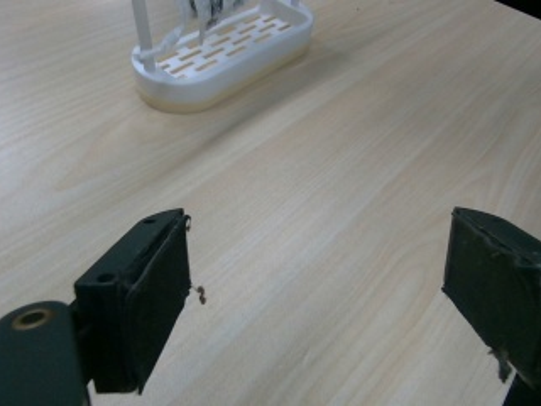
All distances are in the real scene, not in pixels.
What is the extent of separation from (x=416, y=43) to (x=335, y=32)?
0.083m

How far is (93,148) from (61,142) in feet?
0.066

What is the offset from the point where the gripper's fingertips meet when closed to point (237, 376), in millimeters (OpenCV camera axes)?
(-30, 67, 46)

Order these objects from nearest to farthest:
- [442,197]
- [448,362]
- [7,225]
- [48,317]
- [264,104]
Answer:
1. [48,317]
2. [448,362]
3. [7,225]
4. [442,197]
5. [264,104]

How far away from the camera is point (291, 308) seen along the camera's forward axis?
180 millimetres

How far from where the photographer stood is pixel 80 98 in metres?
0.262

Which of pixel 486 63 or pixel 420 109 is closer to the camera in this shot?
pixel 420 109

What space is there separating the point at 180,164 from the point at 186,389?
0.425 feet

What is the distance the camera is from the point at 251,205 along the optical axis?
0.217 meters

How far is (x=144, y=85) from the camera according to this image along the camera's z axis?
0.829 feet

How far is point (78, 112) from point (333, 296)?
207 mm

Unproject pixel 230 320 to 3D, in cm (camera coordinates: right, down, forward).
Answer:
(-1.8, 5.5, 17.4)

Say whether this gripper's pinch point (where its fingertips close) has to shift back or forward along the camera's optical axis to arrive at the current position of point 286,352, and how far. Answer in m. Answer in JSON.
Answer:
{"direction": "forward", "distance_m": 0.054}

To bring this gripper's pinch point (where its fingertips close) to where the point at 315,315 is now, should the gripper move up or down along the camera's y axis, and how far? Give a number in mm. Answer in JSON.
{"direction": "down", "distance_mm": 47}

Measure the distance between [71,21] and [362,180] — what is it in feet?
0.934

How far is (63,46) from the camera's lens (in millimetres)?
299

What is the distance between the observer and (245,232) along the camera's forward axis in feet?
0.673

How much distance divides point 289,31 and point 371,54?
0.285 feet

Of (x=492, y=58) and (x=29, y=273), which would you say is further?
(x=492, y=58)

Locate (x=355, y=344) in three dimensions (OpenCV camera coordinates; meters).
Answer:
(0.040, 0.067, 0.171)

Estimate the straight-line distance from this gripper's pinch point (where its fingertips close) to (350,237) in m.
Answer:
0.101

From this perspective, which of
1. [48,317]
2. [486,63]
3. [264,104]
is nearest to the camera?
[48,317]

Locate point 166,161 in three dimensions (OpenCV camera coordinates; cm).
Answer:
(-6.5, -2.6, 23.3)

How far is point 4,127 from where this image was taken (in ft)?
0.784

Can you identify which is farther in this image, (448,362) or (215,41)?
(215,41)

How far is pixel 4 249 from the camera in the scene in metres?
0.187

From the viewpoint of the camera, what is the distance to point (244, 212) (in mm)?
213
